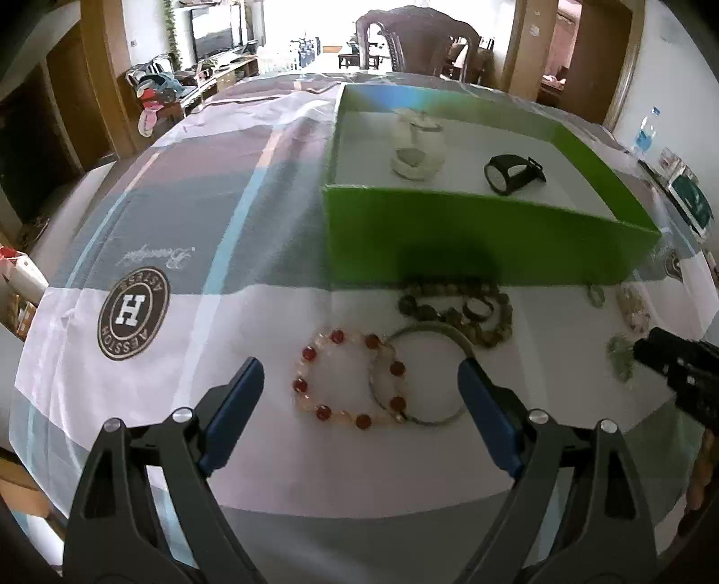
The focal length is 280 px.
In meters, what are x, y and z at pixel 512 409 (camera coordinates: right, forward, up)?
(0.048, 0.072, -0.040)

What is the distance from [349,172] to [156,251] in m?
0.190

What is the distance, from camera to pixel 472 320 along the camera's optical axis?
16.1cm

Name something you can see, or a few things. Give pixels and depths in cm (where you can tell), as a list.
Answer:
- green box [472,233]: 13.5 cm
- white watch [416,146]: 21.3 cm
- black watch [512,172]
- wooden chair [414,40]
- water bottle [645,128]
- red-beaded bracelet [350,381]

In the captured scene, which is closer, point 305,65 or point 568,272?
point 568,272

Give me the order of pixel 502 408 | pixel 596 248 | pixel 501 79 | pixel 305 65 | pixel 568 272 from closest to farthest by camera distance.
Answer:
pixel 502 408, pixel 596 248, pixel 568 272, pixel 501 79, pixel 305 65

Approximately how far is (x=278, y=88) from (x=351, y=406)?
22.92 inches

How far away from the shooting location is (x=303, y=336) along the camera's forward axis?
0.502 ft

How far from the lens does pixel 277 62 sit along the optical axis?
3322 mm

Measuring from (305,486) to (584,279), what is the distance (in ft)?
0.803

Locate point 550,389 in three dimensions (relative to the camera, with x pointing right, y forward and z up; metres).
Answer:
(0.119, 0.134, -0.065)

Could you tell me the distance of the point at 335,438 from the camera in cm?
12.2

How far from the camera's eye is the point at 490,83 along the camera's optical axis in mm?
1747

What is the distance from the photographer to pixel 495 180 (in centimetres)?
22.9

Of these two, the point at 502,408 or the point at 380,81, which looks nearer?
the point at 502,408

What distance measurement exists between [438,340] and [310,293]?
8.2 cm

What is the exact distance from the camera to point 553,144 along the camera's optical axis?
0.259m

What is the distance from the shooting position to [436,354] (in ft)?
0.490
